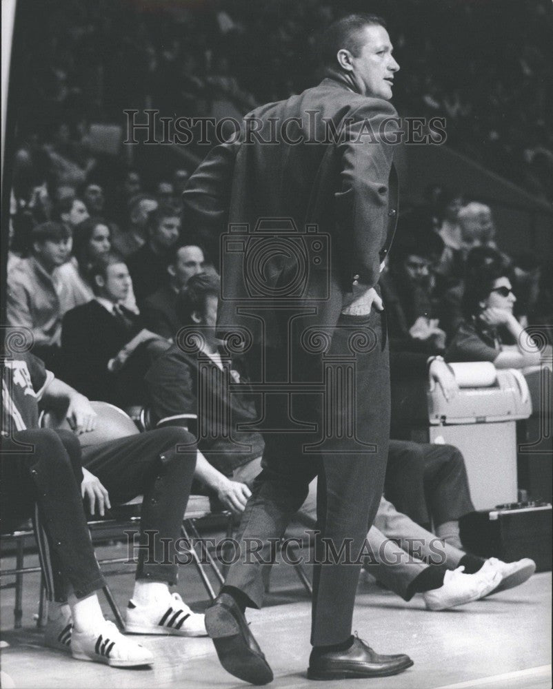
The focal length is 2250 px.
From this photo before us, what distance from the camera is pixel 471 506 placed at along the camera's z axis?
26.3 feet

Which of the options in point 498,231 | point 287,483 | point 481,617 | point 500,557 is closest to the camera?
point 287,483

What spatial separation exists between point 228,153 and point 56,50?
352 inches

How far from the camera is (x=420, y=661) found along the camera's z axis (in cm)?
602

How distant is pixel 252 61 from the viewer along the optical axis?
16.1m

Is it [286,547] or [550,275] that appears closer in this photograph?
[286,547]

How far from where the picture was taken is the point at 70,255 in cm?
987

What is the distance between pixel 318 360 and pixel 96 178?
7.05 m

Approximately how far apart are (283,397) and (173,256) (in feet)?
15.0

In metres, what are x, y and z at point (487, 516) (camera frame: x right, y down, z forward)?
(0.78, 0.63, 8.32)

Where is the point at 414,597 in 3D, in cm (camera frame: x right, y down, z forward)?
(47, 87, 775)

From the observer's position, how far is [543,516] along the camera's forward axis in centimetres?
856

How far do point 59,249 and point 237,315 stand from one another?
3666 millimetres

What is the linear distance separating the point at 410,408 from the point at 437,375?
0.52 ft

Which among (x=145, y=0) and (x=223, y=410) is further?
(x=145, y=0)

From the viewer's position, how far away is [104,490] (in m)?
6.50

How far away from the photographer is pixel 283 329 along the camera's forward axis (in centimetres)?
570

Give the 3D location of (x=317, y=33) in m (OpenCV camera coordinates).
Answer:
(0.29, -2.22, 16.06)

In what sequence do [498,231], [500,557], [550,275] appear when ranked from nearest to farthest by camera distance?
[500,557] < [550,275] < [498,231]

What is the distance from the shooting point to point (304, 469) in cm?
570

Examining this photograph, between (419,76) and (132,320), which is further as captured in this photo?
(419,76)

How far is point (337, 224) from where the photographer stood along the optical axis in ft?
18.0

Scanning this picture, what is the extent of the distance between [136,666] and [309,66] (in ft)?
29.5
